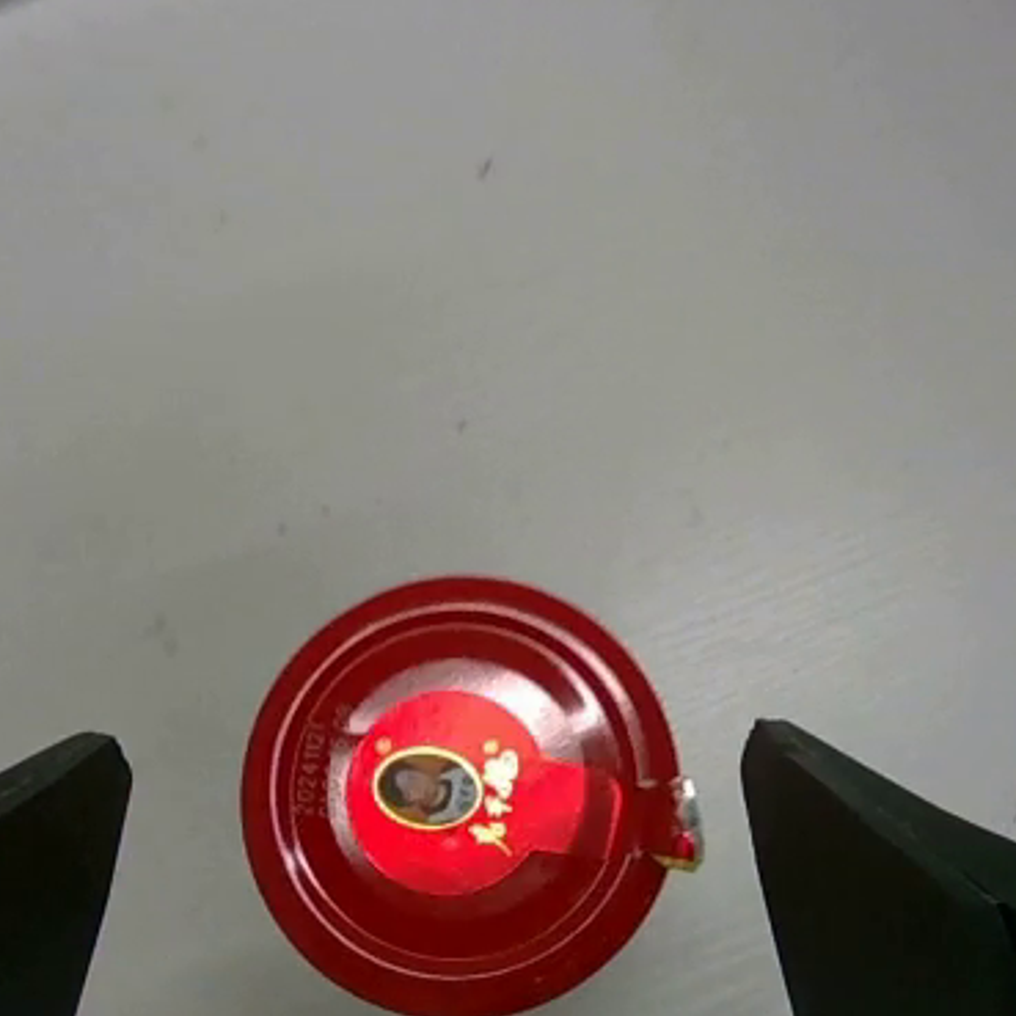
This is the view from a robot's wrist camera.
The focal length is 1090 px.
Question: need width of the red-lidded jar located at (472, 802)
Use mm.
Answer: 66 millimetres.

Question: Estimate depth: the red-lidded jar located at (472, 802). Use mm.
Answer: 160 millimetres.

